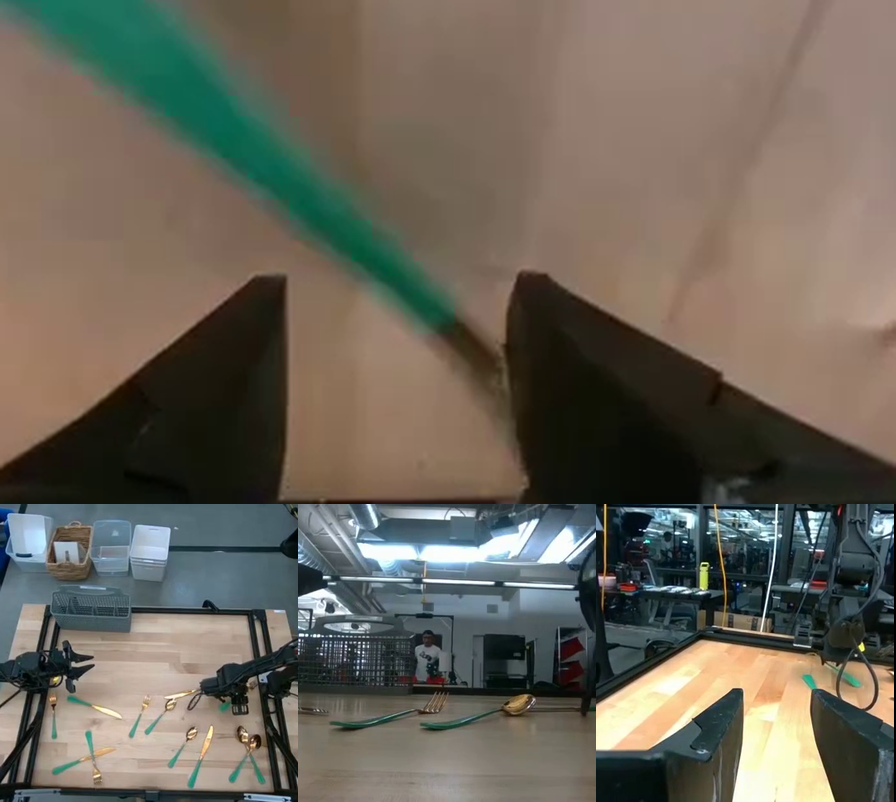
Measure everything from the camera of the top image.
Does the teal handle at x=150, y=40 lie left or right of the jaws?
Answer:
left
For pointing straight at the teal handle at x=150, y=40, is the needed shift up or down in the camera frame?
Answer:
up
